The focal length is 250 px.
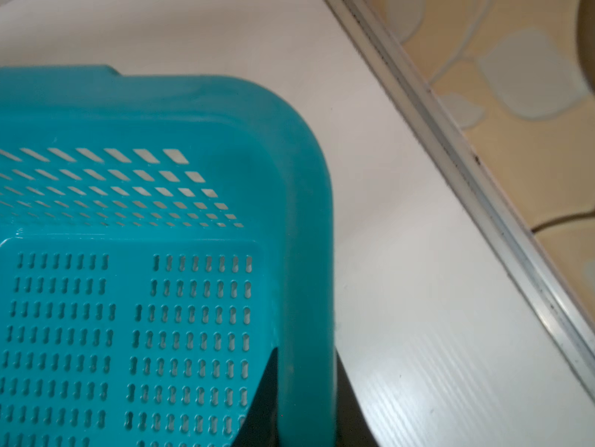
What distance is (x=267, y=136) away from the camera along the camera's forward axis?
72mm

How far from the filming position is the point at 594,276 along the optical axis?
0.636ft

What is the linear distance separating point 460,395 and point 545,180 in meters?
0.16

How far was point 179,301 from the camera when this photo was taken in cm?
15.9

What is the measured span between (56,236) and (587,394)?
359 millimetres

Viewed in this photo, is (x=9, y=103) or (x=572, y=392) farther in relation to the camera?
(x=572, y=392)

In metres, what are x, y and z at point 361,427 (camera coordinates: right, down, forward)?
(0.016, 0.047, 0.062)

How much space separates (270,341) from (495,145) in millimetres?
235

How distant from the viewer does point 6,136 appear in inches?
3.48

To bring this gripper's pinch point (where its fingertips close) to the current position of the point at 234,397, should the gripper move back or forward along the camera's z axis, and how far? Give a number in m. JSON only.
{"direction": "forward", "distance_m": 0.054}

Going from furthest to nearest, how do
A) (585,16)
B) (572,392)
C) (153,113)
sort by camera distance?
(572,392)
(585,16)
(153,113)

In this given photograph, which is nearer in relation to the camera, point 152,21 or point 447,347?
point 447,347

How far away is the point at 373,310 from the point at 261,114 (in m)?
0.14

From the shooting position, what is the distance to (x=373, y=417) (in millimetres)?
162

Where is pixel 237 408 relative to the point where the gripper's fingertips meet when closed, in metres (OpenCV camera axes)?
(-0.035, 0.053, 0.053)

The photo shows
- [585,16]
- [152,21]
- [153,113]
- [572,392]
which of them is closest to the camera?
[153,113]

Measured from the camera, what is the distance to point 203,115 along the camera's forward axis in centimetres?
7.4

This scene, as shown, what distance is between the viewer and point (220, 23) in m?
0.19

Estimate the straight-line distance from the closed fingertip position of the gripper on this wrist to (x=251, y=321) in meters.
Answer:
0.07

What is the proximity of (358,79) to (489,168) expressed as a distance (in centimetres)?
14.7

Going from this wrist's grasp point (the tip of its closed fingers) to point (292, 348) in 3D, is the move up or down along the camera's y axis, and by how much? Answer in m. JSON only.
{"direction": "up", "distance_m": 0.019}

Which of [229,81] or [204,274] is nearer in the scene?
[229,81]

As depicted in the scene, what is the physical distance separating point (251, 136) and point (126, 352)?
0.16m

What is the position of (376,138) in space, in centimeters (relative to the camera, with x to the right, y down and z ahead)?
(5.8, -5.9, 18.1)

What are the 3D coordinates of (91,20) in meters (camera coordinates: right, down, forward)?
(-0.161, -0.149, 0.195)

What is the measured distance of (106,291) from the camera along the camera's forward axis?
0.16m

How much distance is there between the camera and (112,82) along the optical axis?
7.9 centimetres
